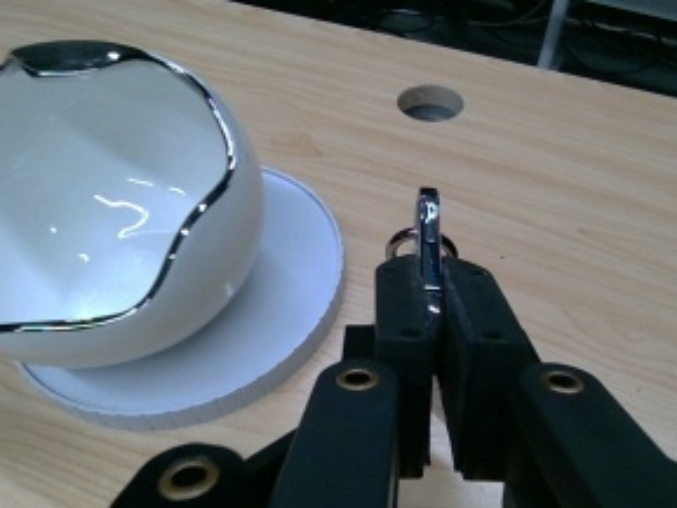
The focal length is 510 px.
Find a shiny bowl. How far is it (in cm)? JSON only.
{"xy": [78, 182], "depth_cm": 24.5}
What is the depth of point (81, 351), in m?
0.18
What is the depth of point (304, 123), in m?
0.36
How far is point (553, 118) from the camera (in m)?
0.37
